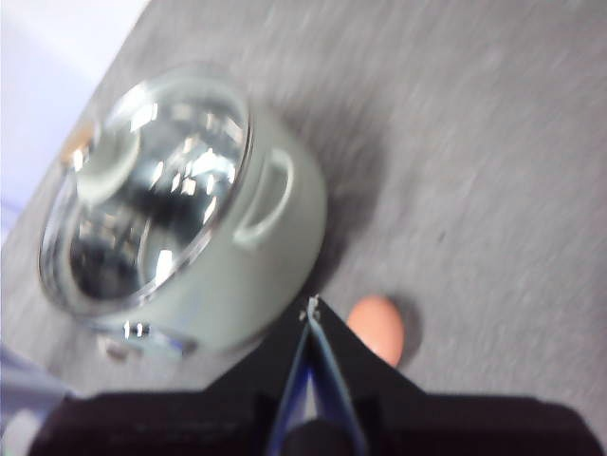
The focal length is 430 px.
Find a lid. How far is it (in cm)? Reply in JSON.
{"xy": [150, 180], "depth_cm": 45.0}
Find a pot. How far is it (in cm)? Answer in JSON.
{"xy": [182, 237], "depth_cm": 47.4}
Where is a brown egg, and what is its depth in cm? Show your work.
Position in the image: (376, 320)
Opposite edges: (357, 302), (402, 347)
Span in pixels = √((402 − 357)² + (347 − 302)²) = 64 px
Real span ≈ 4.7 cm
Depth = focal length × real span / span in pixels = 430 × 4.7 / 64 = 31.6 cm
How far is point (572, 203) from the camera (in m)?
0.308
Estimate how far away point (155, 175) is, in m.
0.450
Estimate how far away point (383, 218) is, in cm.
38.6
